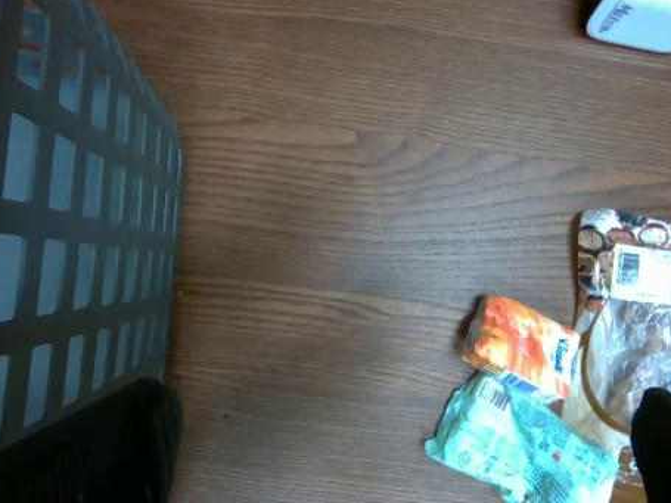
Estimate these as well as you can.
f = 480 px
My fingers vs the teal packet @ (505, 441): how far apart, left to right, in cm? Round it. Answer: Best guess: 7 cm right.
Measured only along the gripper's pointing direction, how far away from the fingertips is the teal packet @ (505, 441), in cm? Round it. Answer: Approx. 17 cm.
